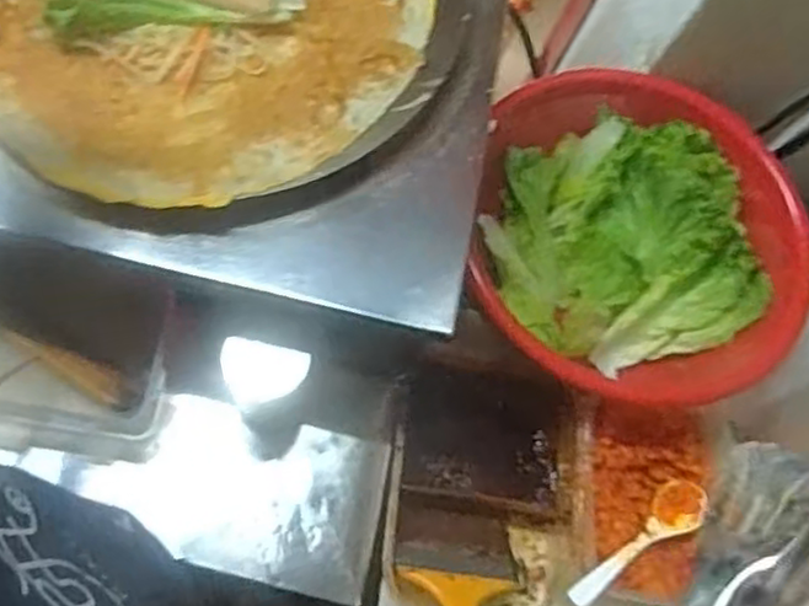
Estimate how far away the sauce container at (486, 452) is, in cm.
66.3
